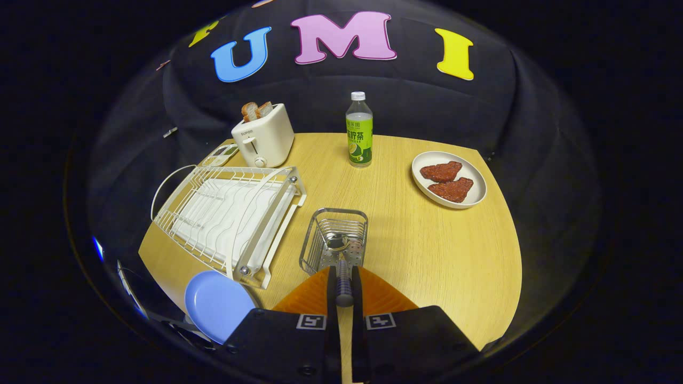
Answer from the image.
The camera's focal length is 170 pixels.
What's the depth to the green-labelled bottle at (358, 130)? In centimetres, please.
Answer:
Approx. 35.0 cm
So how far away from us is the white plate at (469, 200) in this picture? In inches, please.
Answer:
Approx. 12.8 in
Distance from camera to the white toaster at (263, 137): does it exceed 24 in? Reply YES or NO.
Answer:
NO
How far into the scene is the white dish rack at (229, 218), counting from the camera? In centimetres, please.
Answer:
Approx. 33.4 cm
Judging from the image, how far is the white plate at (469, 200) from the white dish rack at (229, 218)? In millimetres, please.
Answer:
Approx. 547 mm
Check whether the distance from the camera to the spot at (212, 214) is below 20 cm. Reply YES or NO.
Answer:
NO
